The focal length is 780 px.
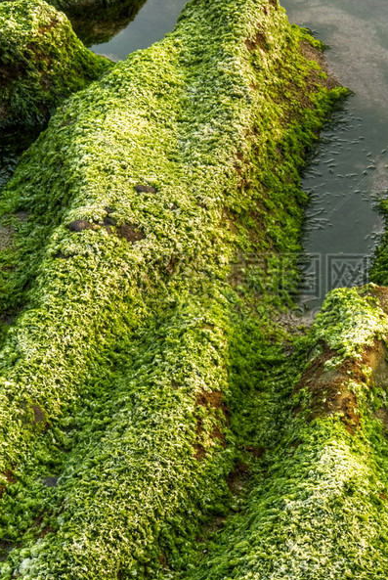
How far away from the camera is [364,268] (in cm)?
1406

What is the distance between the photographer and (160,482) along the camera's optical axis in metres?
9.30

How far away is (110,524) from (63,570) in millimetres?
698

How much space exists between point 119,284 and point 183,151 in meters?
3.64

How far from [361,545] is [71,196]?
24.5 feet

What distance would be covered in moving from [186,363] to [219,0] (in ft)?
35.1

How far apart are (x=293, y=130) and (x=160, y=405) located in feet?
27.9

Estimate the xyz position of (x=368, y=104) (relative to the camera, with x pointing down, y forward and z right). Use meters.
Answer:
(-4.35, 18.01, 4.10)

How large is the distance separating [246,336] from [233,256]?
1.84 m

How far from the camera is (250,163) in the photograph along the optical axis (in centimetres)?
1480

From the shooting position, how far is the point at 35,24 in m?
17.4

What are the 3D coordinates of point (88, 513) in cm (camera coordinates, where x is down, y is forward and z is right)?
(251, 888, -117)

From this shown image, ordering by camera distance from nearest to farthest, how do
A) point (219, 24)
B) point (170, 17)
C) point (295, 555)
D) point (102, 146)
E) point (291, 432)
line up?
point (295, 555) → point (291, 432) → point (102, 146) → point (219, 24) → point (170, 17)

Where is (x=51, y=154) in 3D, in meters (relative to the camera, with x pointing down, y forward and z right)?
(-2.54, 14.88, -2.65)

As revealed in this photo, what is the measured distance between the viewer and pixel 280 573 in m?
7.94

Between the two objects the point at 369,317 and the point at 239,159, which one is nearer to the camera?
the point at 369,317

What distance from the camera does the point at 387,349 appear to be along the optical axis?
1076 centimetres

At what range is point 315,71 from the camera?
18438 mm

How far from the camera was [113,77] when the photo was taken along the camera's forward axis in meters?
15.8

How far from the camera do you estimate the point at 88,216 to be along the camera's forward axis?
40.5 feet

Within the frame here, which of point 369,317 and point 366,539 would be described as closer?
point 366,539

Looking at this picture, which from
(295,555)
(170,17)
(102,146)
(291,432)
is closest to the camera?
(295,555)

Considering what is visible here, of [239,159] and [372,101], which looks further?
[372,101]
